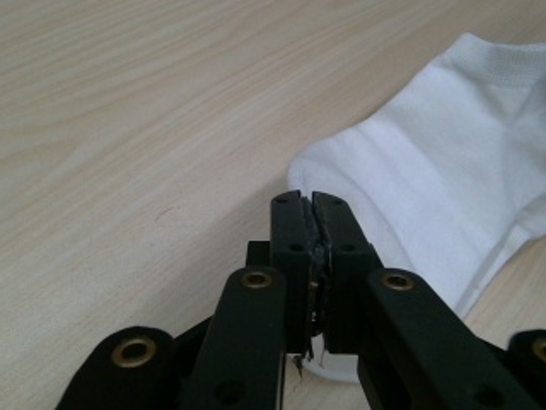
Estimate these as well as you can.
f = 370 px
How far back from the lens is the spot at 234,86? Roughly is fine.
21 cm
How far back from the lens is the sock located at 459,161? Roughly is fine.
18 cm
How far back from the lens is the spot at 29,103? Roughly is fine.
19 cm
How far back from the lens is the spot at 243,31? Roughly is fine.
24 cm
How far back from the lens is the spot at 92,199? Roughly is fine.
17 cm
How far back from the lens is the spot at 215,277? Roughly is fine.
15 cm
